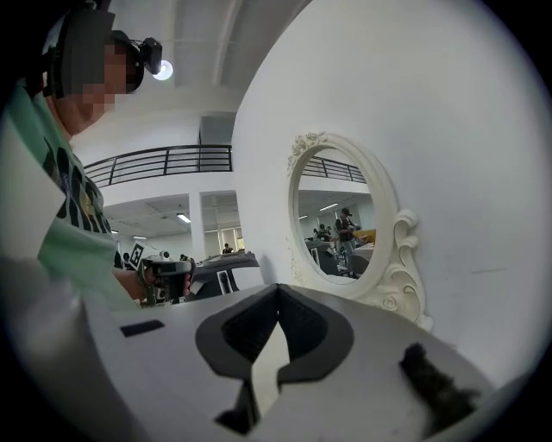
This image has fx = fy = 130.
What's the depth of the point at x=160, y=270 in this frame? 0.219 m
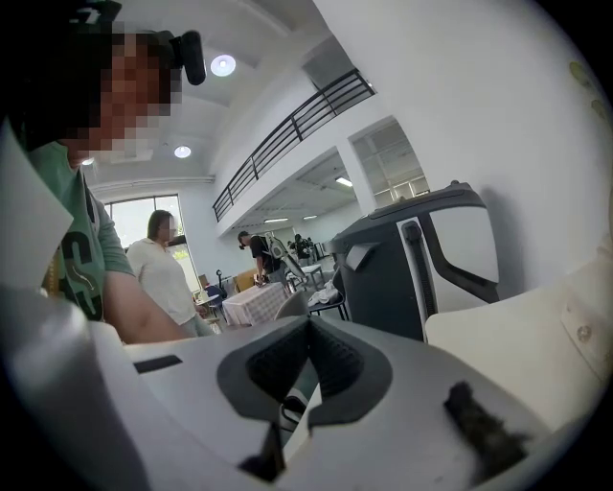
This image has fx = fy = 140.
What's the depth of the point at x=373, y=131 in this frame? 1.793 m
